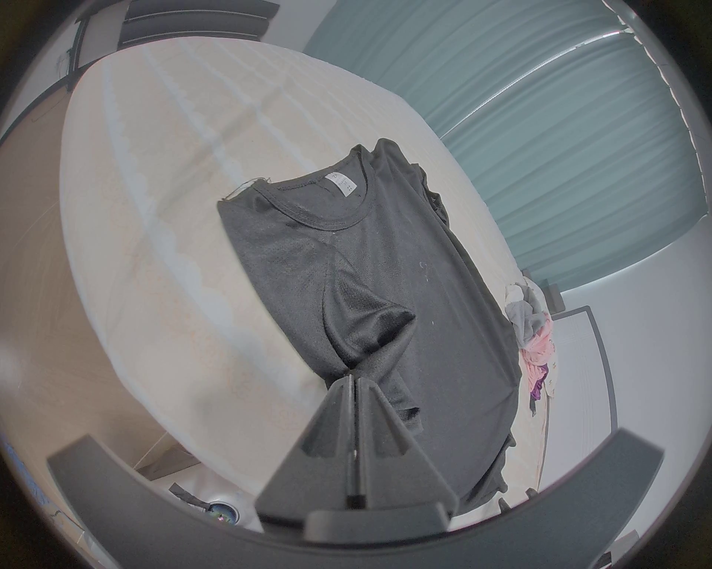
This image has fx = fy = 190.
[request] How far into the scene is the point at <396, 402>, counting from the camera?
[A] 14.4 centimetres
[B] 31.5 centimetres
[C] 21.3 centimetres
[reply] A
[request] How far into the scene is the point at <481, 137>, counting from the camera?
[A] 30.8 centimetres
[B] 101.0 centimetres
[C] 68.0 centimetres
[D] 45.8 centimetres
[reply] B
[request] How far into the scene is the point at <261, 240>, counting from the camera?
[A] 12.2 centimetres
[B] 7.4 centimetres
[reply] A
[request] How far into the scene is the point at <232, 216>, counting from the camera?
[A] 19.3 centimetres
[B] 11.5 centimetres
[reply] B
